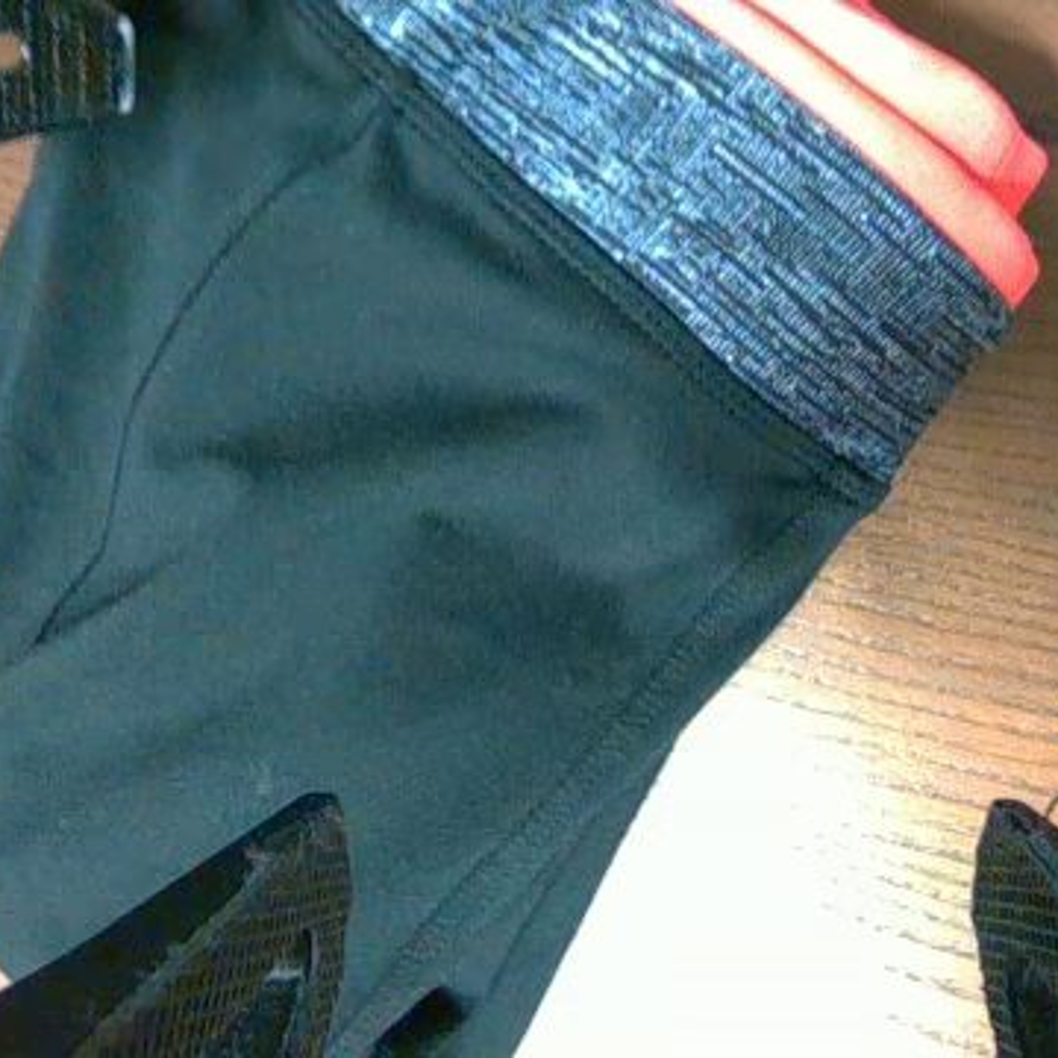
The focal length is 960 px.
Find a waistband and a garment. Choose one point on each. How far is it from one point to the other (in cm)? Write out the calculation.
Waistband: pixel (727, 201), depth: about 14.9 cm
Garment: pixel (192, 527), depth: about 20.0 cm
Difference in the image plane: about 12.1 cm
Depth difference = 20.0 - 14.9 = 5.1 cm
Straight-line distance = sqrt(difference in the image plane^2 + depth difference^2) = sqrt(12.1^2 + 5.1^2) = 13.1 cm
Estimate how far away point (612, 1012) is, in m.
0.201
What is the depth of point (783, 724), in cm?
19.3
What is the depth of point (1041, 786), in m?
0.184
